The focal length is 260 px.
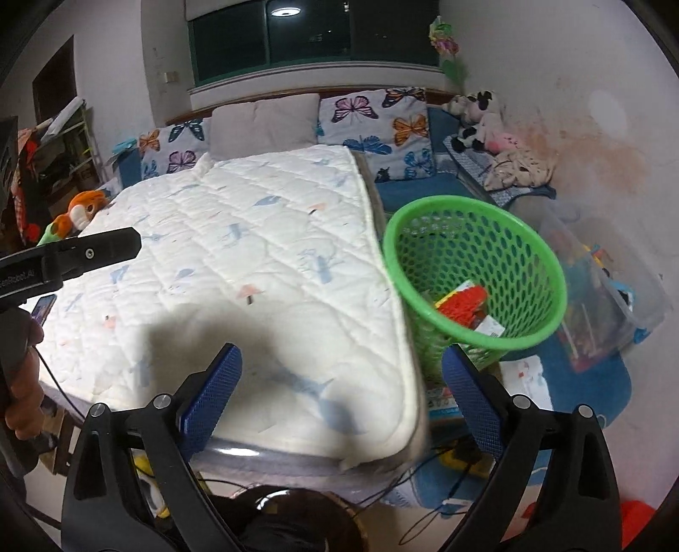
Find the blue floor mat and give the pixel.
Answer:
(594, 395)

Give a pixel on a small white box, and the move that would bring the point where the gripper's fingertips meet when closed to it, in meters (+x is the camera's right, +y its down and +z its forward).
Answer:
(490, 328), offset (0.242, 0.052, 0.243)

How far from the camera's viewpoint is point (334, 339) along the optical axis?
0.738ft

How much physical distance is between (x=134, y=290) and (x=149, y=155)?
132.3 cm

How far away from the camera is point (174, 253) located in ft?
1.10

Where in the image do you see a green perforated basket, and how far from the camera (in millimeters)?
(526,251), 344 millimeters

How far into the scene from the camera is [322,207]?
15.46 inches

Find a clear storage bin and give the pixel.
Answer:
[607,293]

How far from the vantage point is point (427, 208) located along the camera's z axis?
0.38m

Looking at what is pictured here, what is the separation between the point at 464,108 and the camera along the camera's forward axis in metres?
1.06

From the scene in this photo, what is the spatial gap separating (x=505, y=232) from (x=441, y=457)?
0.42 metres

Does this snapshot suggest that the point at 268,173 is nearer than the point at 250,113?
Yes

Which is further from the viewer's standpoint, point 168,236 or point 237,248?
point 168,236

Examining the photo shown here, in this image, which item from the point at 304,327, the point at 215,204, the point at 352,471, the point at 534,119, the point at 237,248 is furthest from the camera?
the point at 534,119

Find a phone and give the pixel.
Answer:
(42,308)

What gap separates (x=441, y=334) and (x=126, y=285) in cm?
43.0

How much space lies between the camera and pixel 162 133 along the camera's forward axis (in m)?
1.03

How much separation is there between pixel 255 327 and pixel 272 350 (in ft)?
0.10

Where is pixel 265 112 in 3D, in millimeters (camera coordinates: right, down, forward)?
(-370, -791, 1065)

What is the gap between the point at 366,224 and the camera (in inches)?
13.93

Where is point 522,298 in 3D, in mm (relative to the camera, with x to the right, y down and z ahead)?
(300, 40, 357)

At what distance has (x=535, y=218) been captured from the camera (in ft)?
2.58
